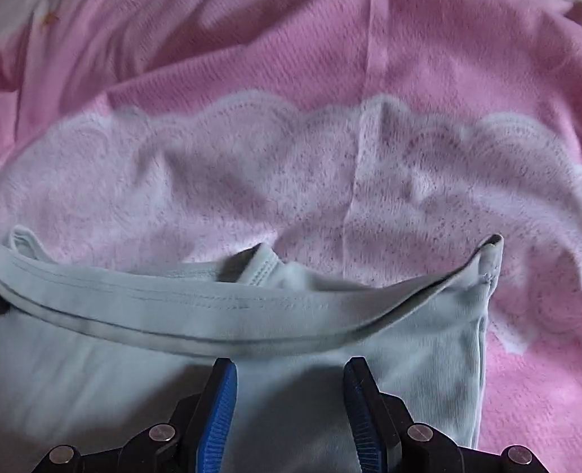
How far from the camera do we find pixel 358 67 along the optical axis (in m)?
0.167

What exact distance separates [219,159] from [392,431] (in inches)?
5.84

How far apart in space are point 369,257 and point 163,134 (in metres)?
0.132

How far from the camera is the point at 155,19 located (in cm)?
23.2

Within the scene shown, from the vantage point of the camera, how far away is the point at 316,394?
111 millimetres

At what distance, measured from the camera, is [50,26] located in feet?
0.836

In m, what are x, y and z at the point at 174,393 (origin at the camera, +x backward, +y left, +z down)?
(-0.113, 0.043, 0.057)

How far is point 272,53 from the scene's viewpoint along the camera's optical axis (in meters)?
0.167

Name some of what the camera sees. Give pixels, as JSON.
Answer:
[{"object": "hem band", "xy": [228, 309]}]

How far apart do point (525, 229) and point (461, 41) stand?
0.106 m

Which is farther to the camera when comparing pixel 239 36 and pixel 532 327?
pixel 239 36

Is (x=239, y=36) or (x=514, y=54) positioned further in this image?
(x=239, y=36)

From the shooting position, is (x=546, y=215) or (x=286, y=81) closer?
(x=546, y=215)

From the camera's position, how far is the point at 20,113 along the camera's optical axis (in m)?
0.283

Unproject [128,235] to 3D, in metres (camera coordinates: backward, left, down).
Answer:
(-0.178, 0.090, -0.002)

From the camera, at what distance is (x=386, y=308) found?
0.374 feet

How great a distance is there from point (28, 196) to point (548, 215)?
300mm

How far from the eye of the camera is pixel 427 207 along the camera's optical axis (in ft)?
0.504
